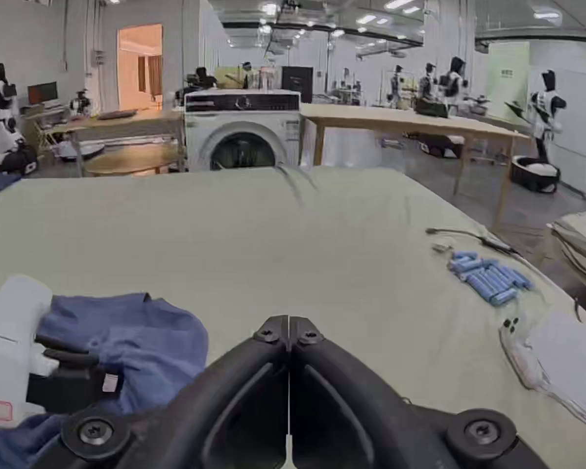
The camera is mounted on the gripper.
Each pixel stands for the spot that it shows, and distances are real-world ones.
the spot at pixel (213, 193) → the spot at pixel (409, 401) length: 0.73 m
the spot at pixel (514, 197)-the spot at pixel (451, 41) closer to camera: the spot at pixel (514, 197)
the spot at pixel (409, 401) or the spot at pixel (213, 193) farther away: the spot at pixel (213, 193)
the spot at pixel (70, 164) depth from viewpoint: 2.94 m
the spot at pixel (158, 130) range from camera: 1.36 m
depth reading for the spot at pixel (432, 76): 4.22 m
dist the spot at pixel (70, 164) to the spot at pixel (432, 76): 6.20 m
